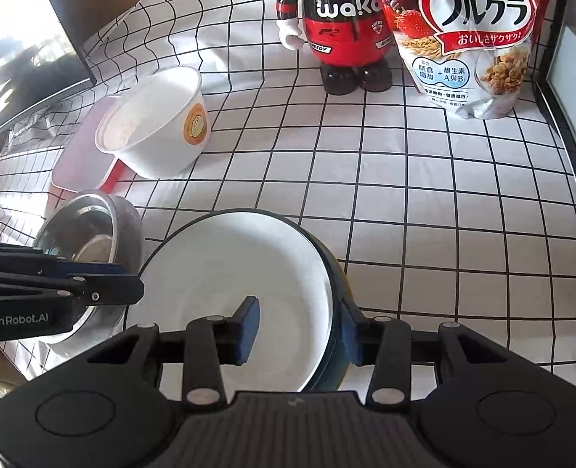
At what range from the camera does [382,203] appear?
0.277 meters

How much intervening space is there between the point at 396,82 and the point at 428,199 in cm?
17.9

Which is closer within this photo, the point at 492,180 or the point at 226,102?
the point at 492,180

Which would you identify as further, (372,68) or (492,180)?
(372,68)

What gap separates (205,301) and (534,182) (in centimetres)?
31.8

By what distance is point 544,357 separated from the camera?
0.575 feet

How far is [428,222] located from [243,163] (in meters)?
0.204

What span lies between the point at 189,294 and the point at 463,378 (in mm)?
147

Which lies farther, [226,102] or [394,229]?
[226,102]

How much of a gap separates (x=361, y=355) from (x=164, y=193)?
0.321 metres

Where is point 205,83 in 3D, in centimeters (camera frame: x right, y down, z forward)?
(-12.1, -21.7, 40.6)

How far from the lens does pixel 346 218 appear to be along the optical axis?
0.916ft

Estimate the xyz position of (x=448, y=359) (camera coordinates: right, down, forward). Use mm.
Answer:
(39, 31, 66)

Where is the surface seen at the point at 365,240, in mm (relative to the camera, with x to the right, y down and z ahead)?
(67, 6, 265)

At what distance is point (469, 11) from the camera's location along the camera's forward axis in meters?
0.201

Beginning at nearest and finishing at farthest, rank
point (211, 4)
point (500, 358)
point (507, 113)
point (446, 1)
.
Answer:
1. point (500, 358)
2. point (446, 1)
3. point (507, 113)
4. point (211, 4)

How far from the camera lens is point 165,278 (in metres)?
0.171

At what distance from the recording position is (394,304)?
0.768 ft

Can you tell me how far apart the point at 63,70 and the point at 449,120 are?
1.858ft

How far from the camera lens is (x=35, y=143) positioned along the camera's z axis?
456mm

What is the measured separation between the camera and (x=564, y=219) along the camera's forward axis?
0.217 metres

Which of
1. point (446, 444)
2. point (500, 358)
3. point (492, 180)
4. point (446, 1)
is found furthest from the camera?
point (492, 180)

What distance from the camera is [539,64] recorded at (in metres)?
0.256
